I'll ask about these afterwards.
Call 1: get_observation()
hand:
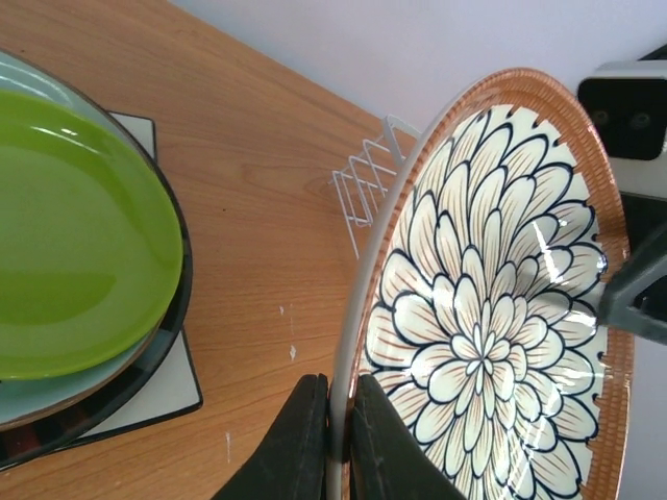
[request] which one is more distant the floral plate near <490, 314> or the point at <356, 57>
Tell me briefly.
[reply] I think the point at <356, 57>.
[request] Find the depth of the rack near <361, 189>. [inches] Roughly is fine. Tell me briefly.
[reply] 21 inches.
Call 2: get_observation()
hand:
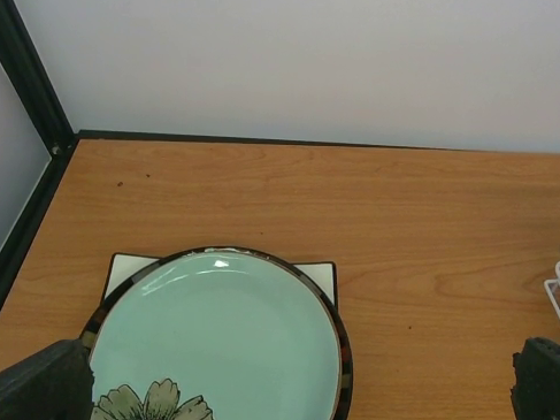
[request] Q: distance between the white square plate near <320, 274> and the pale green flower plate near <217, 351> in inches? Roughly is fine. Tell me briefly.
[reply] It comes to 5 inches.
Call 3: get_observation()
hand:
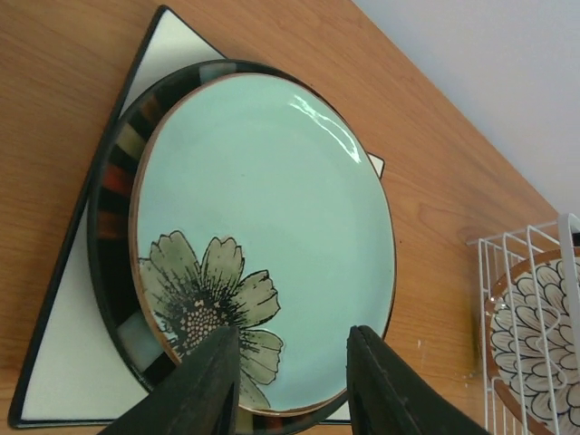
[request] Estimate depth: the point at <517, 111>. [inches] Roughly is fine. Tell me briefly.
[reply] Depth: 21 inches.
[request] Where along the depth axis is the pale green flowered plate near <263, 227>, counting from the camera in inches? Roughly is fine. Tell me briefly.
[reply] The pale green flowered plate near <263, 227> sits about 9 inches away.
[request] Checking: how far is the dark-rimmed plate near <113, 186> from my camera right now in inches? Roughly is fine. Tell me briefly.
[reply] 6 inches or so.
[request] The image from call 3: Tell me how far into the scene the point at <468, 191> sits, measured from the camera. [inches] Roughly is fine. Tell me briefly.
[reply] That's 20 inches.
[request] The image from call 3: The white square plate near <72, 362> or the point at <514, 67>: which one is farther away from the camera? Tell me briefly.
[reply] The farther one is the point at <514, 67>.
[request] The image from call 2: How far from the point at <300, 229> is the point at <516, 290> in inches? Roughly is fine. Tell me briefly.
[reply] 9 inches or so.
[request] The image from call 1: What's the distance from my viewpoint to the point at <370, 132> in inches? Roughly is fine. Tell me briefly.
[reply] Looks like 27 inches.
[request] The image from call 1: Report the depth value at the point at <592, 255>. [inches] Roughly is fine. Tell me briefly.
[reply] About 8 inches from the camera.
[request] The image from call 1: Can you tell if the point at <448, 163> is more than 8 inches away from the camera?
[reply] No
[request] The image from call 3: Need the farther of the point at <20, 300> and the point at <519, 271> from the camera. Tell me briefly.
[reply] The point at <519, 271>, by depth.
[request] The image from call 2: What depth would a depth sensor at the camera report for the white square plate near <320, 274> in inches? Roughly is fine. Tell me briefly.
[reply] It's about 17 inches away.
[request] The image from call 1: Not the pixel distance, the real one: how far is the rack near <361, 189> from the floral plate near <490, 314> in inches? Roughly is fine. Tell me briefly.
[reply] ~15 inches
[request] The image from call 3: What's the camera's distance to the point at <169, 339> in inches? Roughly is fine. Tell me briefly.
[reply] The point at <169, 339> sits about 6 inches away.
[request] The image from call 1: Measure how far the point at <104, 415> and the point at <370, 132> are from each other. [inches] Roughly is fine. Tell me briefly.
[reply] 23 inches or so.
